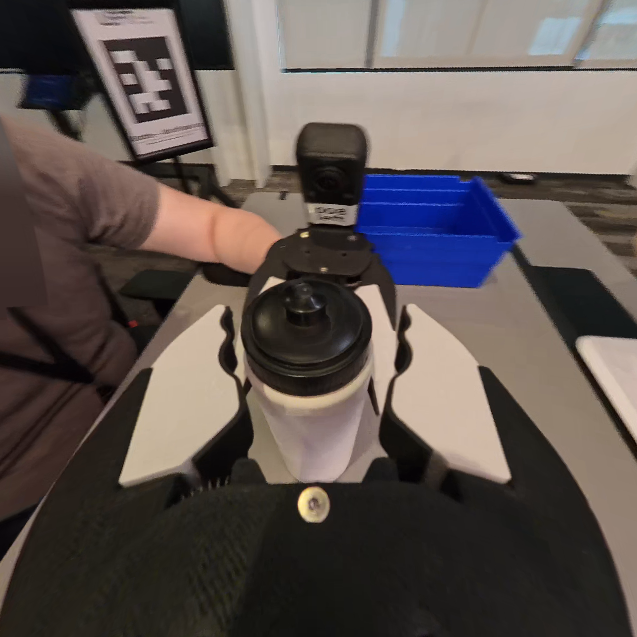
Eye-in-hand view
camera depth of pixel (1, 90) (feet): 7
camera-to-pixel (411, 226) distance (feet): 2
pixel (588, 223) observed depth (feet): 7
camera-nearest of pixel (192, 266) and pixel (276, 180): pixel (192, 266)
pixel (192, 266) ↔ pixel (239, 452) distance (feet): 6
